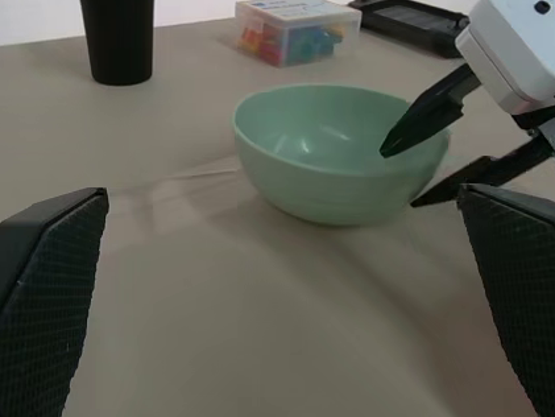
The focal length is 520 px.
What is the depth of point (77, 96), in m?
0.48
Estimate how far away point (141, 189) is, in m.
0.34
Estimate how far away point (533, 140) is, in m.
0.25
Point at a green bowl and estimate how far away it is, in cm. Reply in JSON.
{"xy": [309, 141], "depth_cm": 38.3}
